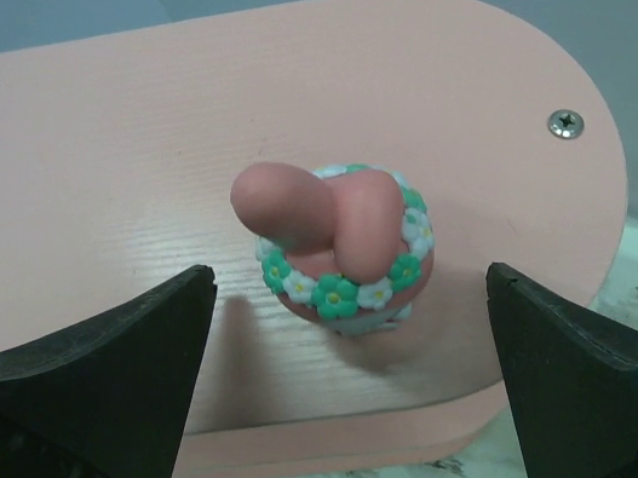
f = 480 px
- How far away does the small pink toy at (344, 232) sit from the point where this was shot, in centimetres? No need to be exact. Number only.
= 10
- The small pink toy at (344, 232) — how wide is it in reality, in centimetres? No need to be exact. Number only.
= 4
